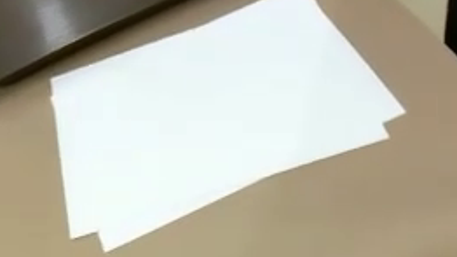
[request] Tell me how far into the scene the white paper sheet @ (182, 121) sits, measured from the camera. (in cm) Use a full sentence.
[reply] From the lens, the white paper sheet @ (182, 121) is about 59.5cm away.
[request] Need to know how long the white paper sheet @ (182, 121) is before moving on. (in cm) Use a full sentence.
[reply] The longest side of the white paper sheet @ (182, 121) is approximately 31.1cm.
